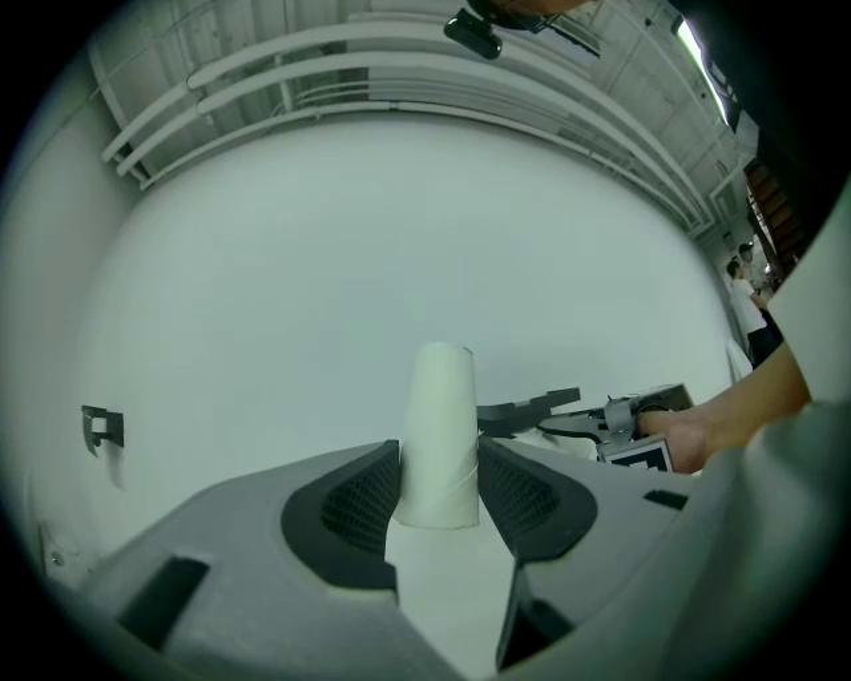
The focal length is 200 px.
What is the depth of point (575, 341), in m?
0.422
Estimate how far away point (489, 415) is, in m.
0.289
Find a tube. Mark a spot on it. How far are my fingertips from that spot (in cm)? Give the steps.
Where the fingertips would meet: at (443, 431), depth: about 11.0 cm
Tube: at (439, 438), depth: about 10.5 cm
Forward = object depth - fingertip depth = 10.5 - 11.0 = -0.5 cm
Right of the fingertips: about -0.3 cm
Down from the fingertips: about 0.2 cm
Total distance = sqrt(forward^2 + right^2 + down^2) = sqrt((-0.5)^2 + (-0.3)^2 + 0.2^2) = 0.6 cm
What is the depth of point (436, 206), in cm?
51.8
